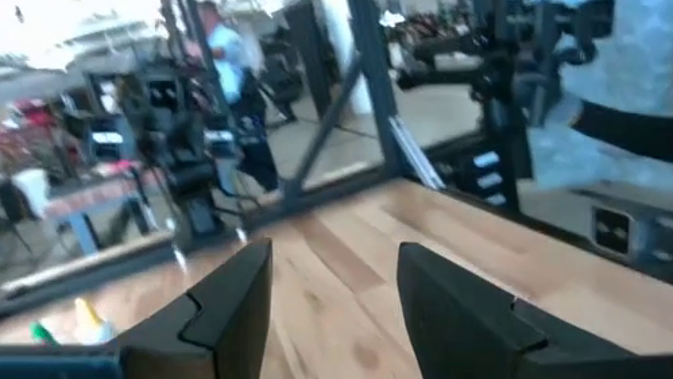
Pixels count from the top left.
How far does the spot at 78,28 lie from the point of view of this shot?
A) 509.7 cm B) 304.9 cm
B
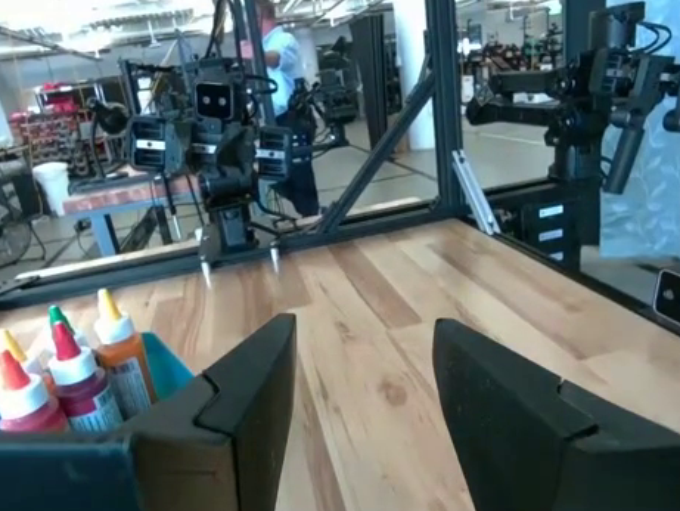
How far does the spot at 267,124 lie from the point of view of this shot?
A) 34.0 cm B) 64.9 cm
B
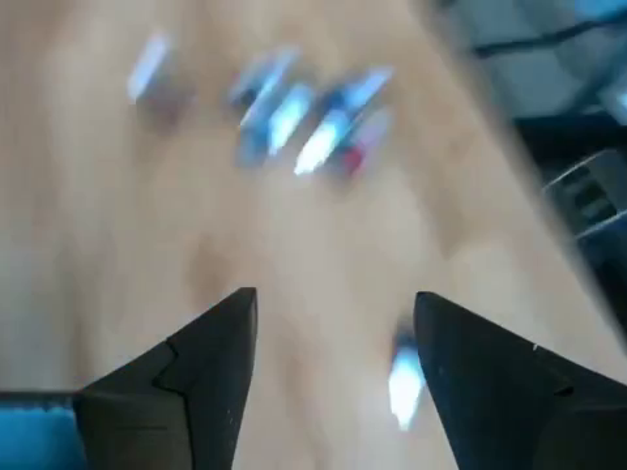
How far does the spot at 112,158 lie from the point of view of this shot?
A) 24.6 cm B) 14.9 cm C) 40.5 cm
A
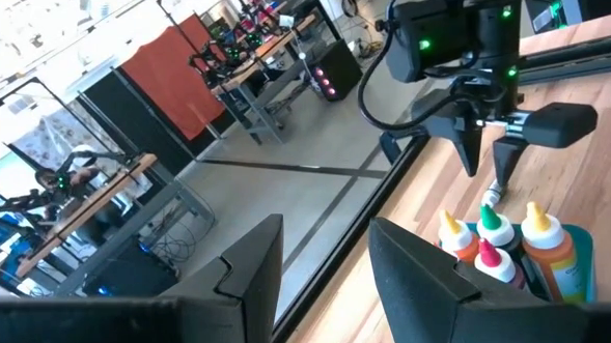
How far does the spot at 442,25 lie from the point of view of this shot?
A) 17.8 cm B) 55.9 cm C) 31.5 cm D) 10.0 cm
C
